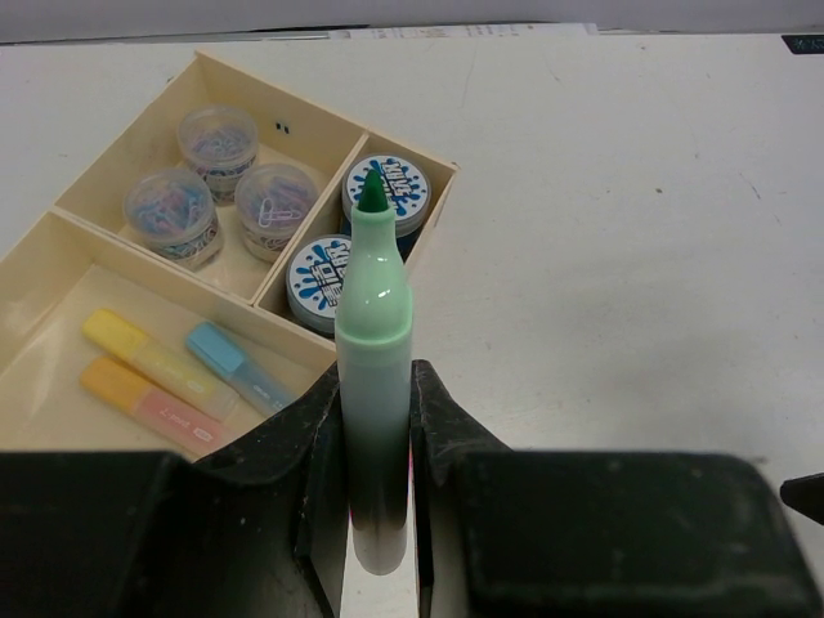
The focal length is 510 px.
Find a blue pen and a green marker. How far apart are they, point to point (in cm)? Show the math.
Blue pen: at (219, 353), depth ~ 35.0 cm
Green marker: at (374, 321), depth ~ 8.7 cm
Offset across the image ~ 12.5 cm
Depth offset = 35.0 - 8.7 = 26.3 cm
Straight-line distance = sqrt(offset across the image**2 + depth offset**2) = sqrt(12.5**2 + 26.3**2) = 29.1 cm
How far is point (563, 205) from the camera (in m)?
0.47
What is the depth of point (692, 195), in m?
0.50
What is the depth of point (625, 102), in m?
0.54
